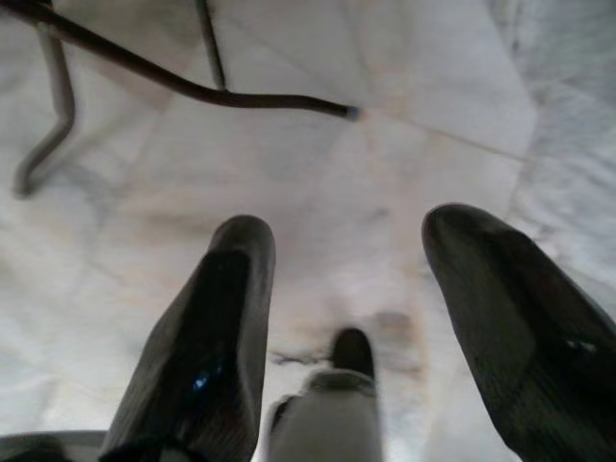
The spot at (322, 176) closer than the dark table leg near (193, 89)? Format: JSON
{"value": false}
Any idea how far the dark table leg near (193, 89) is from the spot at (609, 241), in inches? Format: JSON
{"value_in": 26.7}
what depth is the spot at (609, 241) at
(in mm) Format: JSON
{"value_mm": 616}
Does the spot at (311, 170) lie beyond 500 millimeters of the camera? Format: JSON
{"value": true}
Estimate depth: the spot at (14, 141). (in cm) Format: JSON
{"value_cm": 79.5}
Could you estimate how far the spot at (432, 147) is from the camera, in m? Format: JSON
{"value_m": 0.666}
